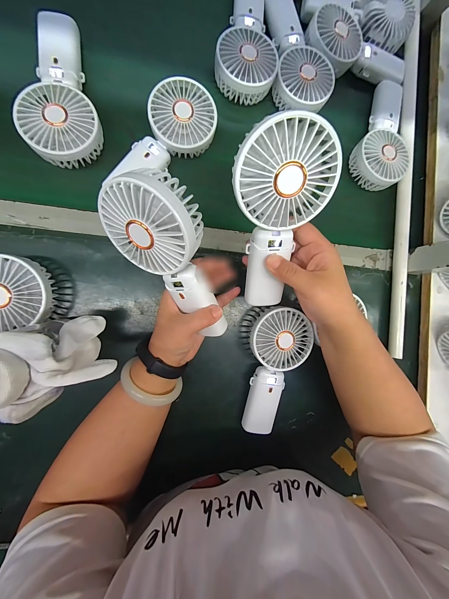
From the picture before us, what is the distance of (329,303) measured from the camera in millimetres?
231

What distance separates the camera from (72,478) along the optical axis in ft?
0.841

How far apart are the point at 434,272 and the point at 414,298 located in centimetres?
5.2

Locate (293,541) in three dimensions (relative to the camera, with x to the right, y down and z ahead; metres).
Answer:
(0.057, 0.199, 0.199)

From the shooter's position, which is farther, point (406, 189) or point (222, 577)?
point (406, 189)

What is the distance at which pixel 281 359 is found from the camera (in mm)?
332

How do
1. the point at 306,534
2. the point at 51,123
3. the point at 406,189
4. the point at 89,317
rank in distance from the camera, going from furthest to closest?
the point at 406,189 > the point at 51,123 > the point at 89,317 > the point at 306,534

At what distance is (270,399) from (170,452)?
0.153m

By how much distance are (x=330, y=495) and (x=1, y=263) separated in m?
0.413

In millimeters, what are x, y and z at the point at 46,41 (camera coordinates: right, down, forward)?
(-215, -311, 290)

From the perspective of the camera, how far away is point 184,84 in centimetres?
31.3

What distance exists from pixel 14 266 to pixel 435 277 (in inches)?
23.78

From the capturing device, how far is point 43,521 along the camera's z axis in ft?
0.750

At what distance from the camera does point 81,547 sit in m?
0.207

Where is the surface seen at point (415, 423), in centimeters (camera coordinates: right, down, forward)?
(22.3, 14.4, 28.0)

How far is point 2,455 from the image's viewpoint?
30.0cm

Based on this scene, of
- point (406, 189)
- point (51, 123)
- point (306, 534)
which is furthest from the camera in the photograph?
point (406, 189)

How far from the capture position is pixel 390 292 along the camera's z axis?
410mm

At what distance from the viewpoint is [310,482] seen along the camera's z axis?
24.8cm

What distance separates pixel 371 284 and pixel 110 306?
40.9cm

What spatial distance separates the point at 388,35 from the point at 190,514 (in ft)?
2.315

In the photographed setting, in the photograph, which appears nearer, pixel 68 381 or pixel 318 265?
pixel 68 381

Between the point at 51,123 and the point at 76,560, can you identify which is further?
the point at 51,123
